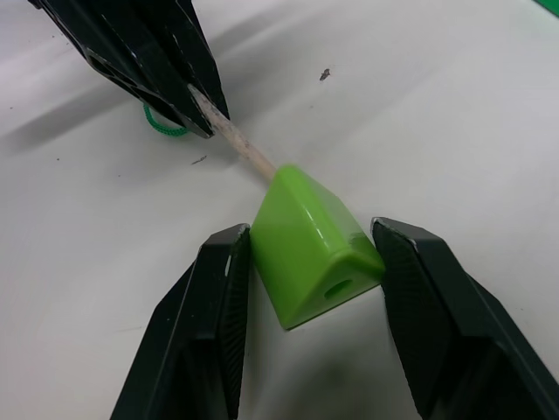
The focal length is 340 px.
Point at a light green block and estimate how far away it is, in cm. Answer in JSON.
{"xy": [309, 248], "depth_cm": 7.6}
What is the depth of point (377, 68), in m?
0.140
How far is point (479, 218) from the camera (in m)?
0.102
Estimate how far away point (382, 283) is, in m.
0.091
